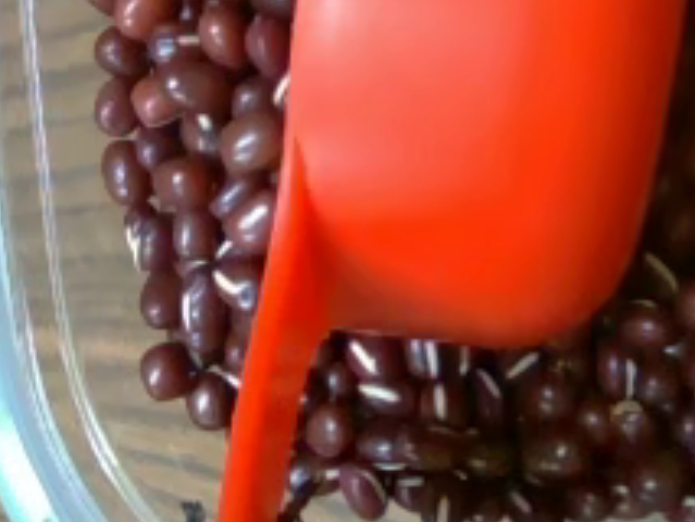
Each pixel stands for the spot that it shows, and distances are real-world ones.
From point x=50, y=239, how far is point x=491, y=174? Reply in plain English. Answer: Roughly 0.141 m.
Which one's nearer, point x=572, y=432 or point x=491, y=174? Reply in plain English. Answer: Looks like point x=491, y=174.
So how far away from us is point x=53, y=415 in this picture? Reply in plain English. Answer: Close to 0.117 m.
